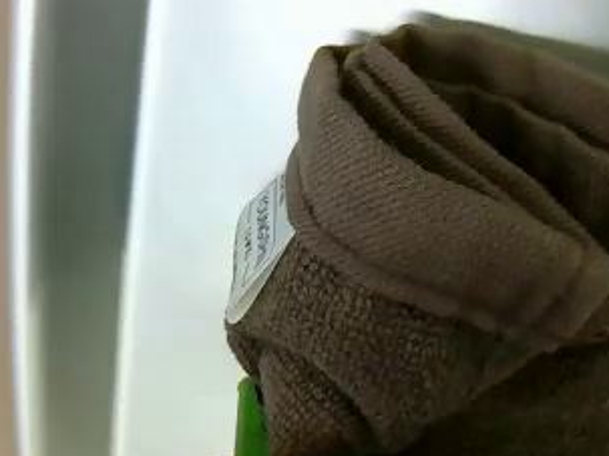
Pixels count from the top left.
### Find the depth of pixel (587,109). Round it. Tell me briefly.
Somewhere near 0.12m.

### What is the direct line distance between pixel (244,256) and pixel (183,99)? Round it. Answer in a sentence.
My estimate is 0.04m.

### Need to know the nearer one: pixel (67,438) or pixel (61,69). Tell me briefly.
Pixel (61,69), it seems.

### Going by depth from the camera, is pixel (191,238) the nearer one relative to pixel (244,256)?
No.

